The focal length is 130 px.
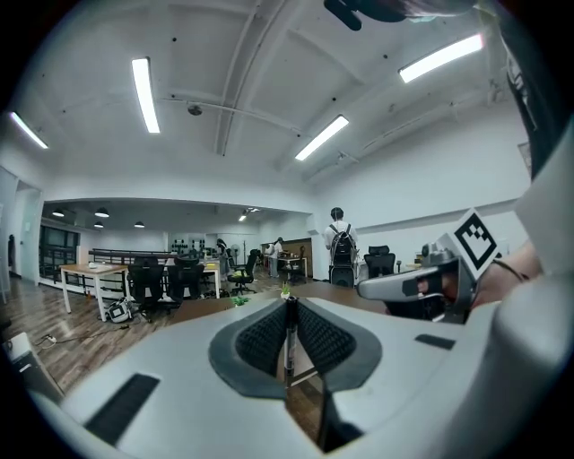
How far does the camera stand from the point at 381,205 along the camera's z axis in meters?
2.466

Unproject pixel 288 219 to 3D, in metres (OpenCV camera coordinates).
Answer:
(-0.017, -0.415, 5.459)

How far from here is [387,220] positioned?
2377 mm

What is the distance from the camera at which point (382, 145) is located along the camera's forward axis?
2.267 m

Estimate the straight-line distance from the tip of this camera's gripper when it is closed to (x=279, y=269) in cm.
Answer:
527.4

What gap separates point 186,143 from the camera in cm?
246.9

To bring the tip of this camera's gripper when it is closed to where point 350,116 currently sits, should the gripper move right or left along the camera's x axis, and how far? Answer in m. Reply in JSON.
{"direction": "right", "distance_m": 1.107}

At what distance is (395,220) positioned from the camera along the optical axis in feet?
7.298

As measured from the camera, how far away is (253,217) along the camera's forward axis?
552.7cm

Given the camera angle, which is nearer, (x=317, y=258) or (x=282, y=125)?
(x=282, y=125)

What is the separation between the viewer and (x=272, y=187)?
350.0 centimetres

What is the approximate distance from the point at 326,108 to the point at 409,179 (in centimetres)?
199.6

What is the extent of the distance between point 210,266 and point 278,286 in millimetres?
1985

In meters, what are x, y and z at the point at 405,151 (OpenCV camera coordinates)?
(2.269, -1.506, 1.909)

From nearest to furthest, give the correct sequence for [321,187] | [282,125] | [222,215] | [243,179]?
1. [282,125]
2. [243,179]
3. [321,187]
4. [222,215]

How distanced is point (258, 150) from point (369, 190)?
277.4 cm

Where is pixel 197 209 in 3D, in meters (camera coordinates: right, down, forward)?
(-3.340, -0.738, 4.382)

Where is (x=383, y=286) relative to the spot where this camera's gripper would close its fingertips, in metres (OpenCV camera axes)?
(0.104, 0.014, 0.024)

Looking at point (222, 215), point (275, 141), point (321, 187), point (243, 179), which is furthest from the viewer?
point (222, 215)

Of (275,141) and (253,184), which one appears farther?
(253,184)

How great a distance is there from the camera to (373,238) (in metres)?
2.707

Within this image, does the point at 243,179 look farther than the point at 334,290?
Yes

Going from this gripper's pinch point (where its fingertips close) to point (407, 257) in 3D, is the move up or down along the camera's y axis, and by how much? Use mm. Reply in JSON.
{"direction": "down", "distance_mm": 499}

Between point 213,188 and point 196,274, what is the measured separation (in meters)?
1.971

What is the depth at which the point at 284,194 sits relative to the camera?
3648mm

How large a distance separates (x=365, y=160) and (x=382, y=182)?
691mm

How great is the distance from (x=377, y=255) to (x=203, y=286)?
431.8 cm
